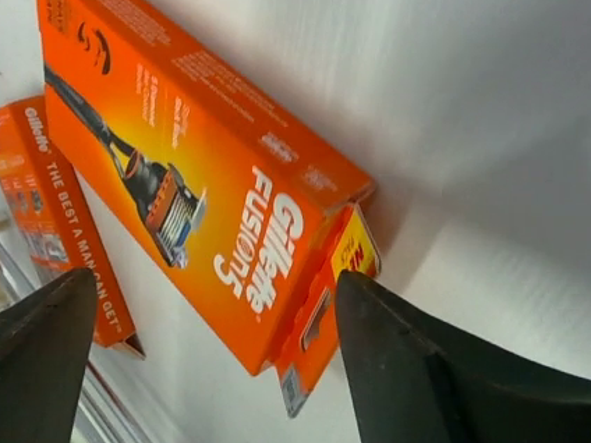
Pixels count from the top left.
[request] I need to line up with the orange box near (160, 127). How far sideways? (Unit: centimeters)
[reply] 1.8 centimeters left
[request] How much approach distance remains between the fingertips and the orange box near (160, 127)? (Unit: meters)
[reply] approx. 0.071 meters
